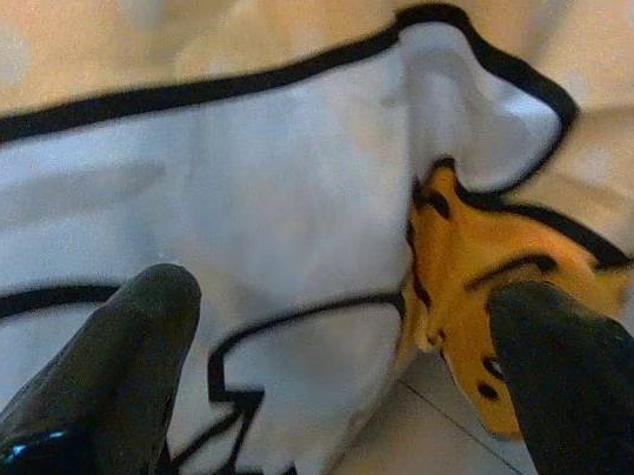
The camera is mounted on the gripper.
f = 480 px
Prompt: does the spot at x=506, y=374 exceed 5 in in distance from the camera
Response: No

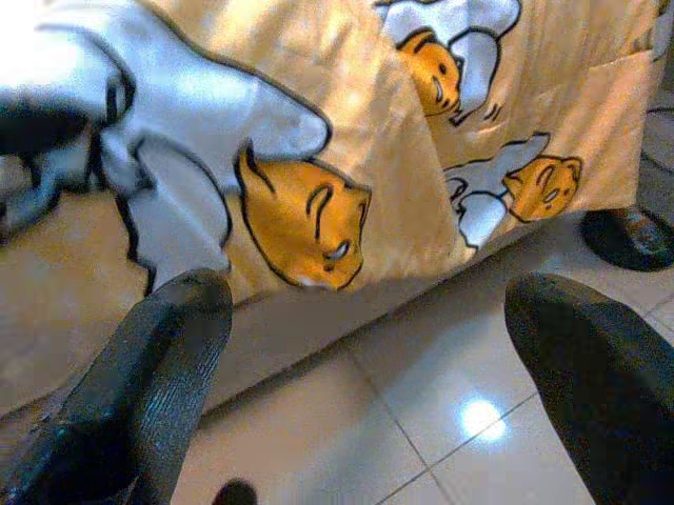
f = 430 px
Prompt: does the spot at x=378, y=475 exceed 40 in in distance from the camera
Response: No

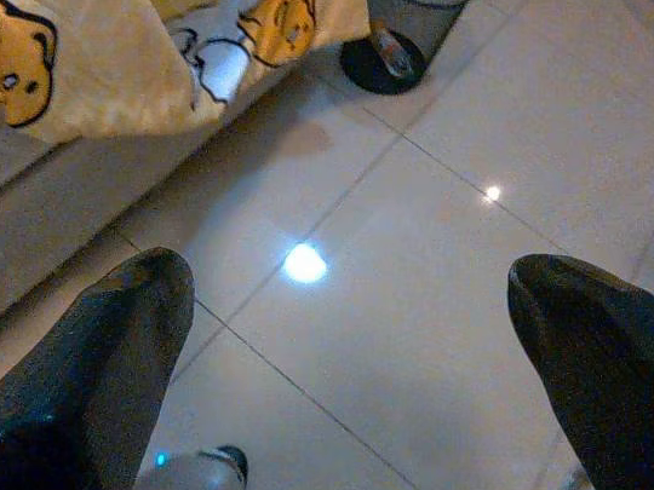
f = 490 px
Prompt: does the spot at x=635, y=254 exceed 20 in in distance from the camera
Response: Yes

